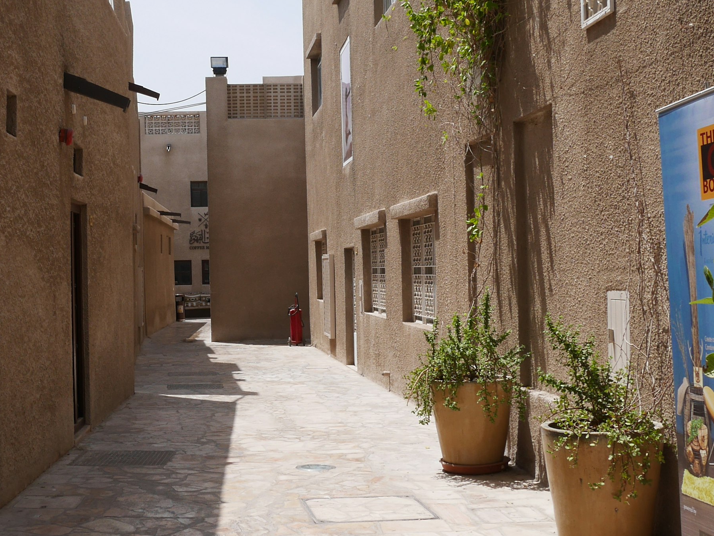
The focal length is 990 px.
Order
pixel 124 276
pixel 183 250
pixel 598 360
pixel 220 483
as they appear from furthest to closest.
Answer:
1. pixel 183 250
2. pixel 124 276
3. pixel 220 483
4. pixel 598 360

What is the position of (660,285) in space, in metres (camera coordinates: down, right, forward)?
(0.10, 1.67, 5.71)

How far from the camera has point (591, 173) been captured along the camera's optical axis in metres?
6.60

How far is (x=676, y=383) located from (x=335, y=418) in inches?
266

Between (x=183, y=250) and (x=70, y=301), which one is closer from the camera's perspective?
(x=70, y=301)

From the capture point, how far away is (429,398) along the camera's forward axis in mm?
8243

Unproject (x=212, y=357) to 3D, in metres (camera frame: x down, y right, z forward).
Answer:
(1.83, -2.98, 20.24)

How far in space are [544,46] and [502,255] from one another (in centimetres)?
195

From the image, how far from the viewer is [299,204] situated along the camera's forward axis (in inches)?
984

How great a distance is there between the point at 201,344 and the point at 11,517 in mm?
16848

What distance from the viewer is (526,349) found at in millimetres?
8254

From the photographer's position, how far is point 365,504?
7.24 m

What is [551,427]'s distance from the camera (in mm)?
5824

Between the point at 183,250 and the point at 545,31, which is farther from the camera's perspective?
the point at 183,250

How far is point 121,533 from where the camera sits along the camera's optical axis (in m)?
6.38

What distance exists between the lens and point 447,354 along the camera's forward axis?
27.1 feet

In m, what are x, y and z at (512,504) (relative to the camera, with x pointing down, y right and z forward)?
(1.68, 1.09, 7.23)

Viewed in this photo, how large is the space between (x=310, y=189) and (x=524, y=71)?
14.2m

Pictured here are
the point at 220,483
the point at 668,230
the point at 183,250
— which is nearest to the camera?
the point at 668,230

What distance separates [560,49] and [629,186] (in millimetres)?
1452

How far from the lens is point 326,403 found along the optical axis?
42.2 ft

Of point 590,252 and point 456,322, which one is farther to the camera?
point 456,322

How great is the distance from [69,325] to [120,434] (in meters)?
1.60
